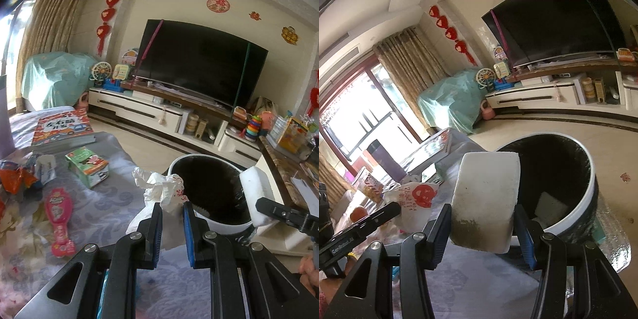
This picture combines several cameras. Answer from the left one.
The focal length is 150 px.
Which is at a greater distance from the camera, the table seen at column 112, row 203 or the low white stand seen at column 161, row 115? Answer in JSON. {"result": "low white stand"}
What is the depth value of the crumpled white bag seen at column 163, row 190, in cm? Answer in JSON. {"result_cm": 12}
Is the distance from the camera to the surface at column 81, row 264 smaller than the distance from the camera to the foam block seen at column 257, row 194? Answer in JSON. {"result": true}
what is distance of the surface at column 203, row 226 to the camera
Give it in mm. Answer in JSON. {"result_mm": 82}
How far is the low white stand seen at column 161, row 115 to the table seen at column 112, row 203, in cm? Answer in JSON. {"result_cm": 114}
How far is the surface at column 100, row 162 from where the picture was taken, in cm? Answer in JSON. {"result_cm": 23}
